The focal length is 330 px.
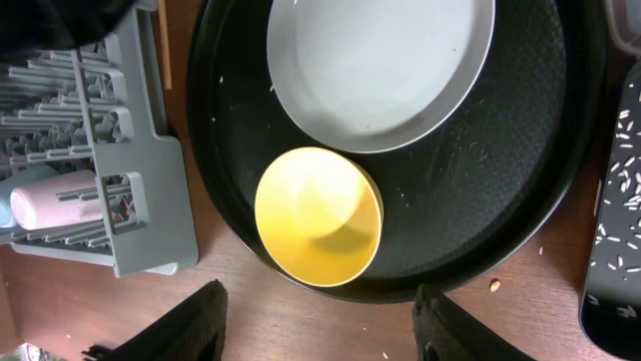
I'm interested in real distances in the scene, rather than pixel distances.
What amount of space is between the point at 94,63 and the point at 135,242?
7.58 inches

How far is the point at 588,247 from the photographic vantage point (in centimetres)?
22.8

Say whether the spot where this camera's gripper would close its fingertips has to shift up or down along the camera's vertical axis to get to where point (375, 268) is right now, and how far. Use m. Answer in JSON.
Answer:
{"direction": "down", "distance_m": 0.048}

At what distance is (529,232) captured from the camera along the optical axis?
0.23 metres

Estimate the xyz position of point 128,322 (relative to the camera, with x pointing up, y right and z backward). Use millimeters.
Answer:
(-236, -312, -531)

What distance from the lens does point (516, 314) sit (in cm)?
25.7

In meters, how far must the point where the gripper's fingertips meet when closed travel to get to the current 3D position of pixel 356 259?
0.20

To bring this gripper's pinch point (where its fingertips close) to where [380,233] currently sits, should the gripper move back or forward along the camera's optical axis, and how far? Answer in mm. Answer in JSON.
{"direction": "forward", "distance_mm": 178}

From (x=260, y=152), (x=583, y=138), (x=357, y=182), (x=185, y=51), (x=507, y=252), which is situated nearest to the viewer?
(x=583, y=138)

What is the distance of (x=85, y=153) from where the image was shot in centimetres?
46.4

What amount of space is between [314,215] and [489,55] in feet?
0.65

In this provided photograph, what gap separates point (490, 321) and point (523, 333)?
0.02m

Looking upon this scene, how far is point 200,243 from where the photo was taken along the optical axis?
0.42m

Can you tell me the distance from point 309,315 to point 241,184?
0.535ft

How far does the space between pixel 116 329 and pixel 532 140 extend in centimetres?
66.1

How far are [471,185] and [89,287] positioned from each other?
0.65 meters

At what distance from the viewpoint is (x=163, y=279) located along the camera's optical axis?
470mm

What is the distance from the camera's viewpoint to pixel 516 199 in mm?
242

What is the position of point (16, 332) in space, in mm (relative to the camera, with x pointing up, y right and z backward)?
(-368, -725, -777)

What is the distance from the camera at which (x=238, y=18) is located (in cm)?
33.6

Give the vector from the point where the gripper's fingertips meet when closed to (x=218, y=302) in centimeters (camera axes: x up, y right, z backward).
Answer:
(0.1, -2.7, 0.6)

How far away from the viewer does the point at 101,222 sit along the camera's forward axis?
49.5cm

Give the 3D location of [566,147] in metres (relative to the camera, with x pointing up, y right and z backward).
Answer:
(0.021, 0.167, -0.216)

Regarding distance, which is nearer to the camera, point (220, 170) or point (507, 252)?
point (507, 252)

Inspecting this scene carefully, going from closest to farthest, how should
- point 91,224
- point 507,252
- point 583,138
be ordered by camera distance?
point 583,138 → point 507,252 → point 91,224

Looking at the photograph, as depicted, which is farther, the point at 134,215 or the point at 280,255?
the point at 134,215
